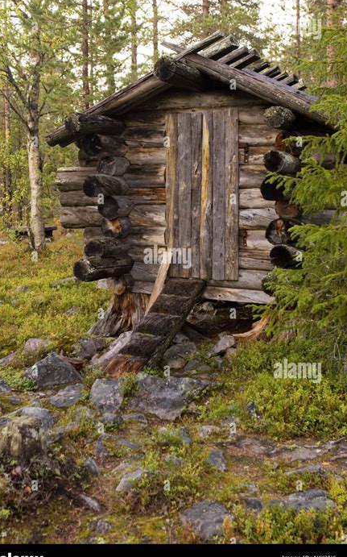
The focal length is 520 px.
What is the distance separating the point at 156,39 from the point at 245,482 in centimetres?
2674

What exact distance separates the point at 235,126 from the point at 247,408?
4904mm

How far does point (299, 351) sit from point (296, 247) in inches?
67.1

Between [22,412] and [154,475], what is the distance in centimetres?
223

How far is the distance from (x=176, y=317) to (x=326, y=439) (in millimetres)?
3647

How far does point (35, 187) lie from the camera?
17299 millimetres

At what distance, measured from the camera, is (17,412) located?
256 inches

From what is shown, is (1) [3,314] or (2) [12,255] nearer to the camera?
(1) [3,314]

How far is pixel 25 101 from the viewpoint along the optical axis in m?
16.4

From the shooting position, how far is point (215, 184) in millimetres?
9287

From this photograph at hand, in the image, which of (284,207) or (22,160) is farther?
(22,160)

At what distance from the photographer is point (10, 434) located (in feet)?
15.9

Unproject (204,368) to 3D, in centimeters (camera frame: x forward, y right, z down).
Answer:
(839, 50, 146)

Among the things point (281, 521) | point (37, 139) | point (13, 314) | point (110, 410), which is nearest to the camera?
point (281, 521)

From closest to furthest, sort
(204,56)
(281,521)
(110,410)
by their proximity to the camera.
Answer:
(281,521)
(110,410)
(204,56)

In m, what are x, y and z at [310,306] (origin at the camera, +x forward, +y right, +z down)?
(7.04, 1.86, 0.38)

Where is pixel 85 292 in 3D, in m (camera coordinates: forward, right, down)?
(12.98, -2.21, 0.34)

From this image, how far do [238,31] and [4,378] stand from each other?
871 inches

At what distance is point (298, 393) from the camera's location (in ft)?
21.2

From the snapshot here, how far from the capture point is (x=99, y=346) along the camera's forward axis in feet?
32.2

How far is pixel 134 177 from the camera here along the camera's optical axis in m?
10.2

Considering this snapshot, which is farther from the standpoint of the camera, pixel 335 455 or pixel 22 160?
pixel 22 160

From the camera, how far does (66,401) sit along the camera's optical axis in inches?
291
